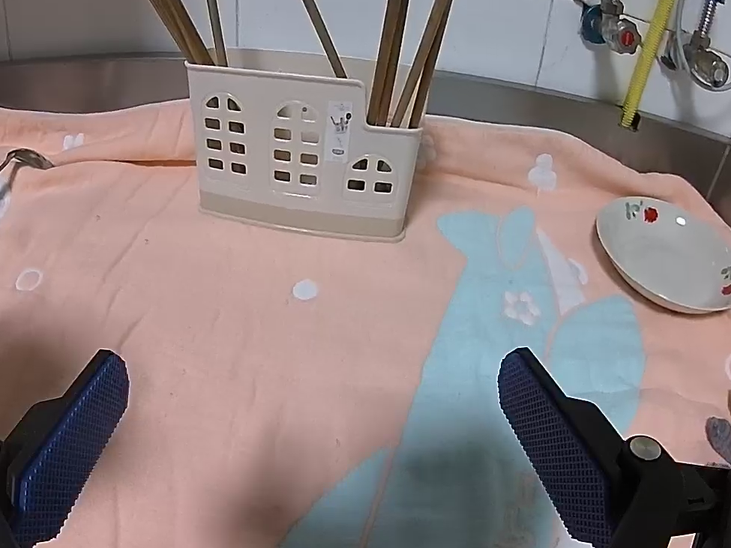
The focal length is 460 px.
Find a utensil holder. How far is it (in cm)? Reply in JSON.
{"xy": [288, 152], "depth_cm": 36.9}
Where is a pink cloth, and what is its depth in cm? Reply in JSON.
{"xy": [263, 389], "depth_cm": 27.4}
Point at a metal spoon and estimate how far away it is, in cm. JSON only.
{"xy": [21, 156], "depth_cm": 43.3}
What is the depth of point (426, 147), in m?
0.47
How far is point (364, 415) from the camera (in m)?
0.26
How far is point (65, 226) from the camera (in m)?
0.40
